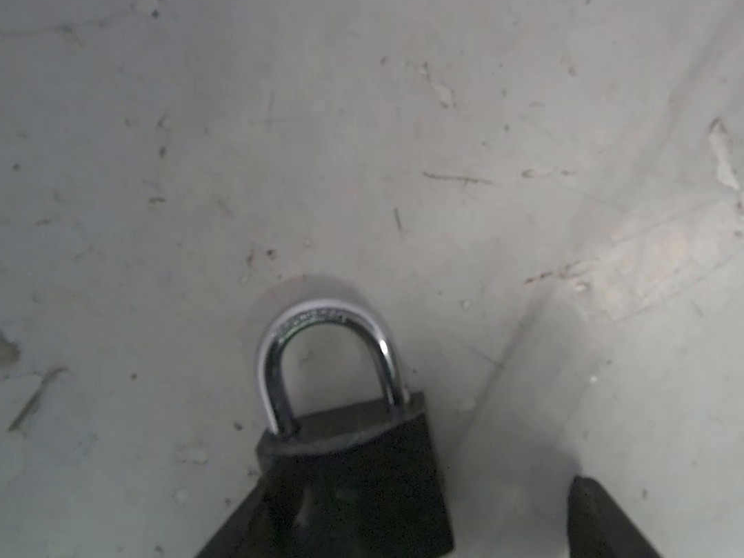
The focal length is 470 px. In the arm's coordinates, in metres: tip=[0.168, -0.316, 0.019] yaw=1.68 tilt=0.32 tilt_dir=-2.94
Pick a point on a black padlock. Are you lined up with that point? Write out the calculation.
Black padlock: at (370, 526)
Spot straight below the gripper: (430, 511)
Offset right in the image: about -0.011 m
Offset up in the image: about 0.003 m
Image right, in the arm's axes = (cos(yaw), sin(yaw)) = (cos(1.68), sin(1.68)) = (-0.109, 0.994)
Image up, in the arm's axes = (-sin(yaw), cos(yaw)) = (-0.994, -0.109)
Move = offset right * image right + offset up * image up = -0.011 * (-0.109, 0.994) + 0.003 * (-0.994, -0.109) = (-0.002, -0.011) m
Goal = tip + move = (0.168, -0.316) + (-0.002, -0.011) = (0.166, -0.327) m
Length of the move = sqrt((-0.002)^2 + (-0.011)^2) = 0.011 m
Lined up (within 0.02 m)? 0.011 < 0.02, so yes
